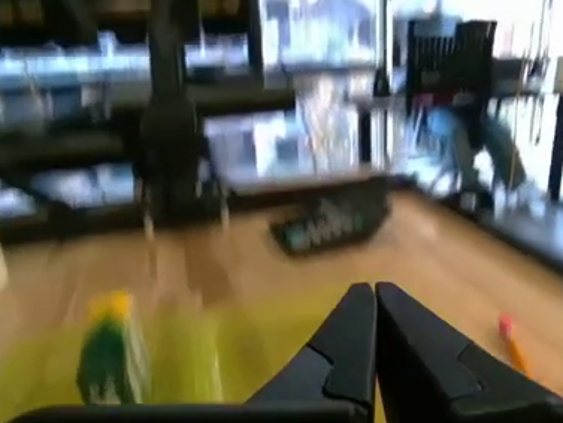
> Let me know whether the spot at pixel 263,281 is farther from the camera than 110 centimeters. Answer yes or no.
No.
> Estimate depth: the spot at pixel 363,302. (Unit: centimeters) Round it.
About 9 centimeters.
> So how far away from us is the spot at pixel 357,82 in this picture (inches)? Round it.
About 125 inches.
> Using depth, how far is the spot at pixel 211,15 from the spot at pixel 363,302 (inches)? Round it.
About 15 inches.
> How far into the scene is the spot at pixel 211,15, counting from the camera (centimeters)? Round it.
About 42 centimeters.
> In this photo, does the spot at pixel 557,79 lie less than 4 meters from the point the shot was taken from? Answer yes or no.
Yes.
